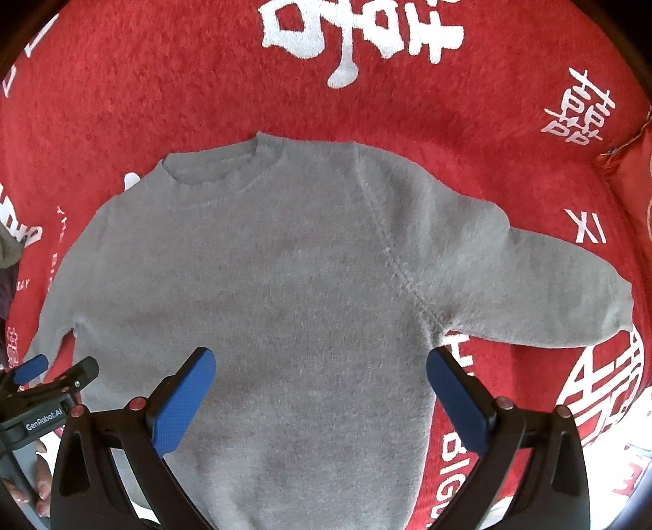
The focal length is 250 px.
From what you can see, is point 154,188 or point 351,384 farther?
point 154,188

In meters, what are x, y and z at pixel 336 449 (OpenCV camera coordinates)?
(0.014, 0.150, 0.180)

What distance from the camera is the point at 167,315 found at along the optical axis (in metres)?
0.210

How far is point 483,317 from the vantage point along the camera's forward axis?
203 millimetres

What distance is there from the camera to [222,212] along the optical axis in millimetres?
251

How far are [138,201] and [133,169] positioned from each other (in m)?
0.075

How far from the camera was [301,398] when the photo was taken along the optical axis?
192 millimetres

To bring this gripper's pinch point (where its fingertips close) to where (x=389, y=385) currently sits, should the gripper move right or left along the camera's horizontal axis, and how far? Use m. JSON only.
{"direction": "right", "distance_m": 0.057}

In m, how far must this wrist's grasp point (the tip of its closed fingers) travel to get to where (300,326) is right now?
0.084

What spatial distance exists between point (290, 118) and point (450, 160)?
0.208m

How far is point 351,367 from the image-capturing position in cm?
19.8

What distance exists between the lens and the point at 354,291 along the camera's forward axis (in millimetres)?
216

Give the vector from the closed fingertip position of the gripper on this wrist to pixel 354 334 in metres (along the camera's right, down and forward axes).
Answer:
(0.028, 0.013, 0.077)

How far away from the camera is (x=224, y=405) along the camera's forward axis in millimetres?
187

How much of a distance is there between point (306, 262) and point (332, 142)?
0.153m

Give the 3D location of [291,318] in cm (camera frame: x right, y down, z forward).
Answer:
(-2.4, 3.7, 21.3)

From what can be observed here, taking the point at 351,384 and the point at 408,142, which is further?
the point at 408,142

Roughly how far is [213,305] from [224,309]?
1.2 centimetres

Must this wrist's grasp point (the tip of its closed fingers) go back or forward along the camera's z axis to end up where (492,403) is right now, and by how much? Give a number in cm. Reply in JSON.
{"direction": "back", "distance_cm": 6.8}

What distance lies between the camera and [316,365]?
200 mm

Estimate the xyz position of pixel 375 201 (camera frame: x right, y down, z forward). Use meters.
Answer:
(0.055, -0.074, 0.238)

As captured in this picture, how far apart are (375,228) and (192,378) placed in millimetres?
197

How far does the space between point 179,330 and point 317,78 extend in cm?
28.2

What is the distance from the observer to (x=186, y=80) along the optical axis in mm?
169
